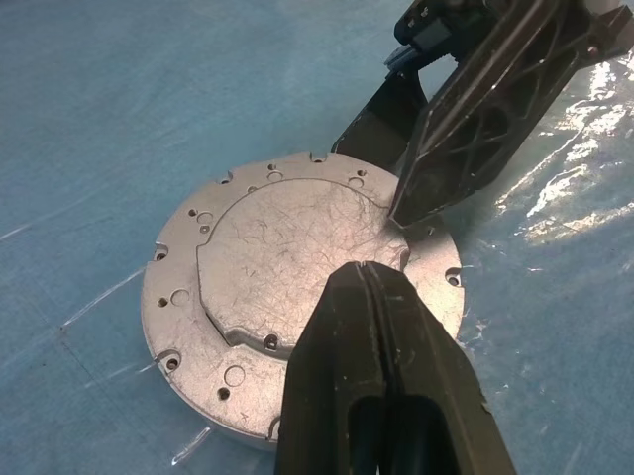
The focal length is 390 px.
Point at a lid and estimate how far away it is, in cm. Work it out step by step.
Position in the image: (298, 248)
Endpoints: (158, 363), (390, 225)
Span in the image = sqrt((390 - 158)^2 + (363 - 225)^2) = 270 px
Real span ≈ 7.9 cm
Depth = focal length * real span / span in the image = 390 * 7.9 / 270 = 11.4 cm
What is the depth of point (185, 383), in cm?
10.1
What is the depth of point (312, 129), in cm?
21.2
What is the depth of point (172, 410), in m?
0.125
